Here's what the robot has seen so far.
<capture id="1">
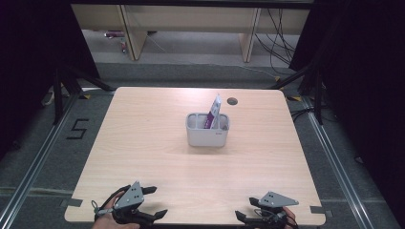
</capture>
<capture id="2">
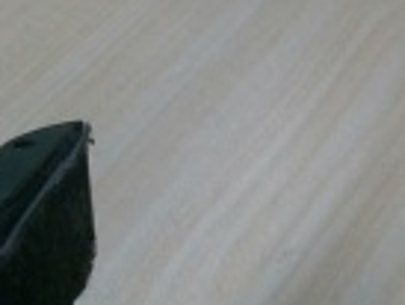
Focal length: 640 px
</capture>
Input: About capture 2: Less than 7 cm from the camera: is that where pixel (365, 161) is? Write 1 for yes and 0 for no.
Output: 0
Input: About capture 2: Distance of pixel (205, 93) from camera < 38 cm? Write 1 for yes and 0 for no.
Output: 1
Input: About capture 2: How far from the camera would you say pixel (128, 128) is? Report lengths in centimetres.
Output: 18.0 cm from the camera.
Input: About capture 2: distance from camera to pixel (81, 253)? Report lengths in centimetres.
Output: Somewhere near 9.9 cm.
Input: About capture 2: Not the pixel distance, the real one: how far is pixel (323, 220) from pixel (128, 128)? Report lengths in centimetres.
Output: Roughly 5.9 cm in a straight line.
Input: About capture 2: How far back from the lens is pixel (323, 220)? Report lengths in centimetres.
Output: Roughly 16.2 cm from the viewpoint.
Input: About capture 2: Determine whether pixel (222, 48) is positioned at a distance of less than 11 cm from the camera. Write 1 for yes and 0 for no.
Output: 0
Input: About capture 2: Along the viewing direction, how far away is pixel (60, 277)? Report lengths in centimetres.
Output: Its depth is about 9.1 cm.
